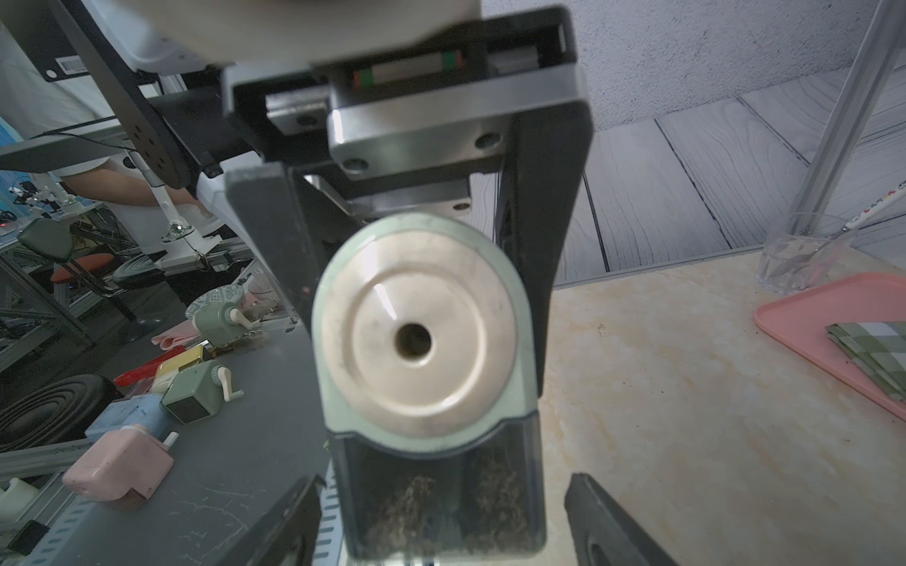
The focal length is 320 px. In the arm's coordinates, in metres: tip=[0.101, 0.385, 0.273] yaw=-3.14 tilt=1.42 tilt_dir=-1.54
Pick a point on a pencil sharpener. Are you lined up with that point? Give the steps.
Pencil sharpener: at (423, 315)
Where the gripper would land if lowered straight down: (449, 482)
Error right in the picture ≈ 0.003 m
Error up in the picture ≈ 0.011 m
Picture right, in the arm's axes = (cos(yaw), sin(yaw)) = (cos(-3.14), sin(-3.14)) = (-1.000, -0.002)
Picture up, in the arm's axes = (-sin(yaw), cos(yaw)) = (0.002, -1.000)
Move = error right × picture right + error up × picture up = 0.003 × (-1.000, -0.002) + 0.011 × (0.002, -1.000) = (-0.003, -0.011) m
New position = tip + move = (0.101, 0.385) + (-0.003, -0.011) = (0.098, 0.374) m
Distance to move = √((-0.003)² + (-0.011)²) = 0.011 m
Lined up (within 0.02 m)? 0.011 < 0.02, so yes
